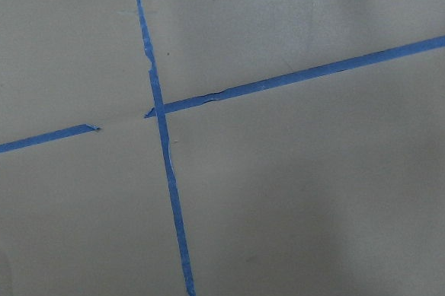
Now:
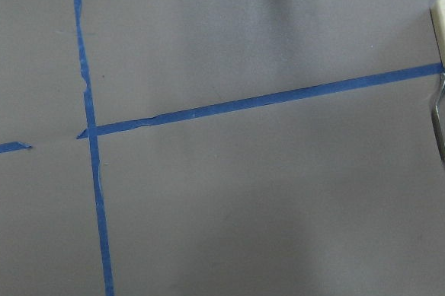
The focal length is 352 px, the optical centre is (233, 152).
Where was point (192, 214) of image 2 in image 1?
[266, 187]
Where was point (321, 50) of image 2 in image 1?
[394, 12]
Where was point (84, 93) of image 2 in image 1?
[150, 72]
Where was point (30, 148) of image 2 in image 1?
[99, 129]
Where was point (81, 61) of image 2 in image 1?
[145, 40]
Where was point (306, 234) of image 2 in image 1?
[387, 201]
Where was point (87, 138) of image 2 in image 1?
[155, 117]
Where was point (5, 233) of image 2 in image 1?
[79, 215]
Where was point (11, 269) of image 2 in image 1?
[87, 249]
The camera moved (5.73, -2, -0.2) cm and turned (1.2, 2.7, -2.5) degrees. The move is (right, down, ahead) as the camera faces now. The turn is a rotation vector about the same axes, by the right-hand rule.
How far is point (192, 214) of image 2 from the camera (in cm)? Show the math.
In image 1: (266, 187)
Lens distortion: small
Without the rotation = (266, 187) rotated by (-1.2, -2.7, 2.5) degrees = (248, 195)
Parallax in x = 248 - 192 = 56 px
Pixels from centre = 248 - 233 = 15 px
Depth = (focal length · move right - pixels from centre · move ahead) / parallax = (352 · 5.73 - 15 · (-0.2)) / 56 = (2016.96 - (-3)) / 56 = 2019.96 / 56 = 36.1 cm
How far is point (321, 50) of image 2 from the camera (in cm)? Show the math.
In image 1: (394, 12)
Lens distortion: small
Without the rotation = (394, 12) rotated by (-1.2, -2.7, 2.5) degrees = (379, 30)
Parallax in x = 379 - 321 = 58 px
Pixels from centre = 379 - 233 = 146 px
Depth = (focal length · move right - pixels from centre · move ahead) / parallax = (352 · 5.73 - 146 · (-0.2)) / 58 = (2016.96 - (-29.2)) / 58 = 2046.16 / 58 = 35.3 cm
